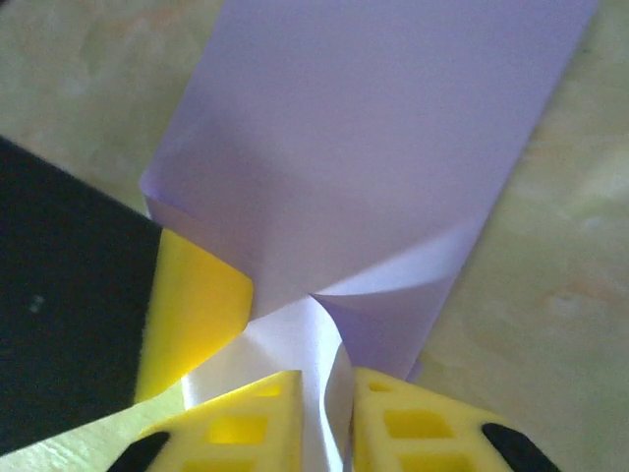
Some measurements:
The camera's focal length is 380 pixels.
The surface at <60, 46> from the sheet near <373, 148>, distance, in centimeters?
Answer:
approx 12.4 cm
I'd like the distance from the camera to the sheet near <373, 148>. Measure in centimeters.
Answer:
Roughly 10.5 cm from the viewpoint.
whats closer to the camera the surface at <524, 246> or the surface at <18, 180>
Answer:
The surface at <18, 180> is nearer the lens.
